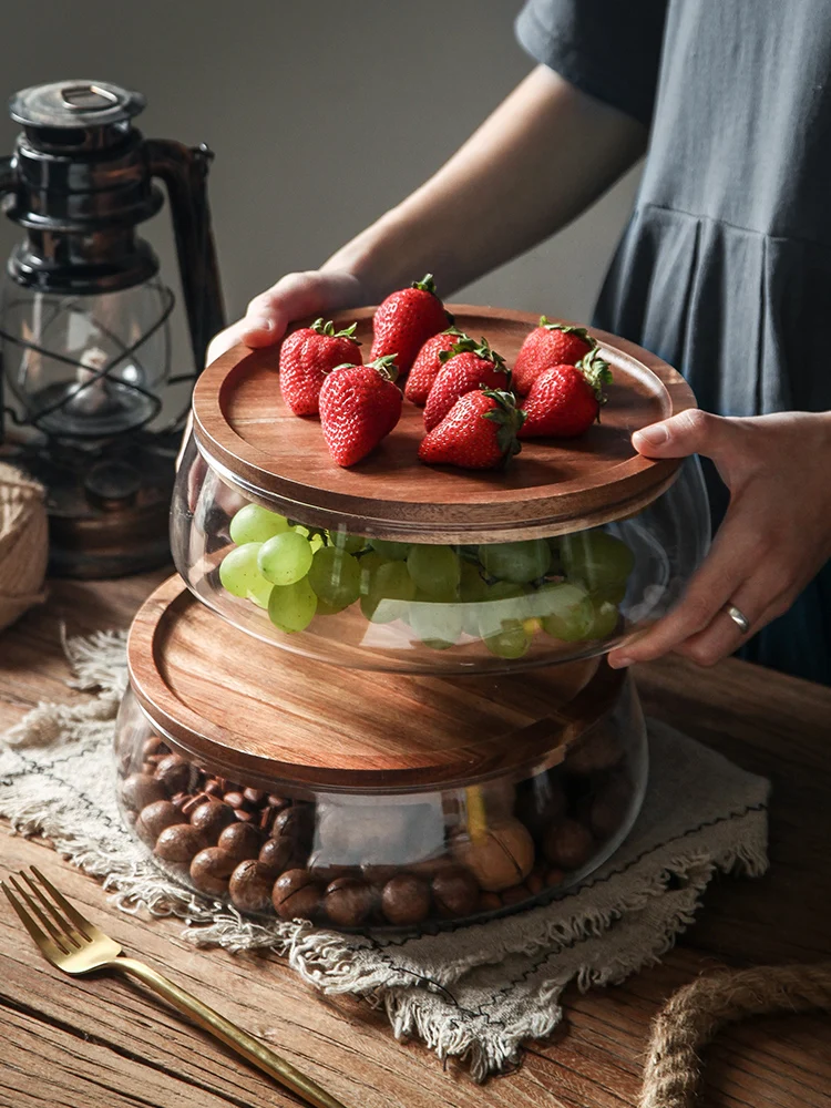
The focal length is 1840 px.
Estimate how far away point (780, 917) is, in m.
0.826
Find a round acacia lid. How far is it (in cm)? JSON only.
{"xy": [437, 491], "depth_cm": 74.8}
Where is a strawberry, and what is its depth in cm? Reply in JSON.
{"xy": [475, 432], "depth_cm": 75.7}
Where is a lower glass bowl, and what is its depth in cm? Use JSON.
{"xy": [386, 830], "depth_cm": 79.0}
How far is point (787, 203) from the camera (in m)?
0.942
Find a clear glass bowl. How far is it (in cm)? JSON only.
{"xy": [432, 578], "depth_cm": 74.5}
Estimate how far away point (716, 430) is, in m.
0.780
